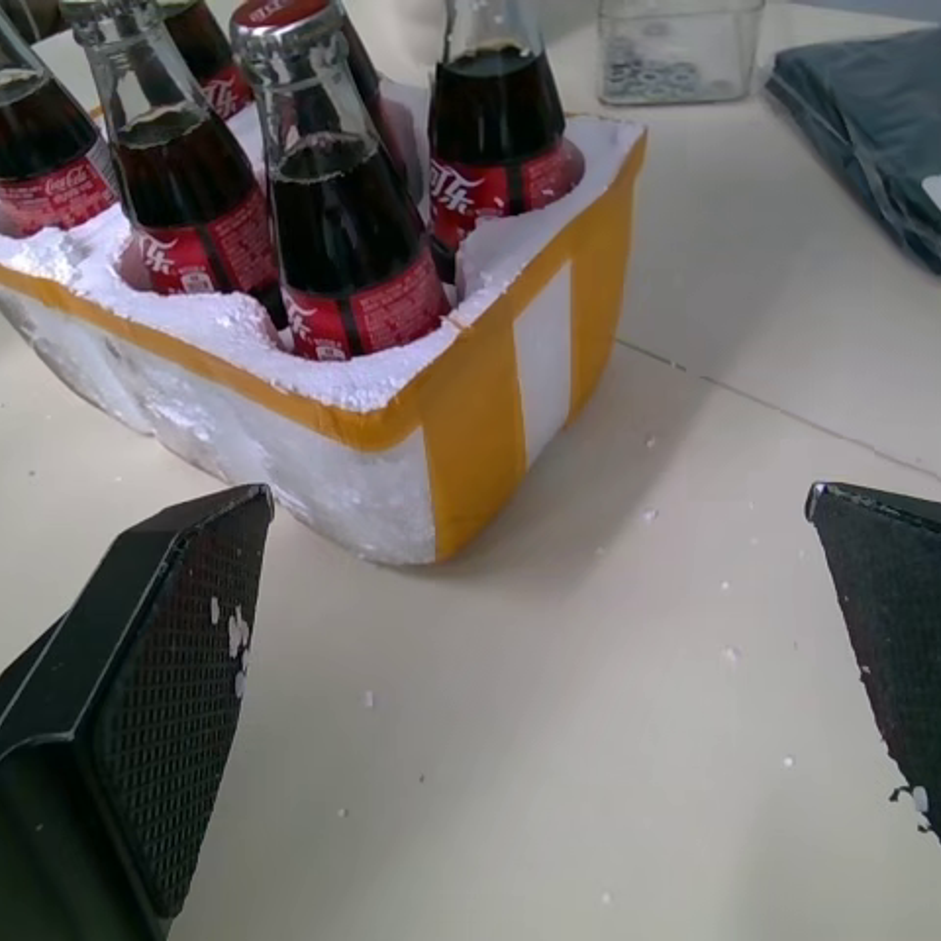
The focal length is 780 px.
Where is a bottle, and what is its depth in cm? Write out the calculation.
Position in the image: (502, 155)
Endpoints: (430, 141), (563, 138)
Size in the image = √((563 - 430)² + (141 - 138)²) = 133 px
Actual size ≈ 4.5 cm
Depth = focal length × actual size / size in the image = 780 × 4.5 / 133 = 26.4 cm
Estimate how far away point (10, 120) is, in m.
0.29
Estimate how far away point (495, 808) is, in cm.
23.5
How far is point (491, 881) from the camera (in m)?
0.22
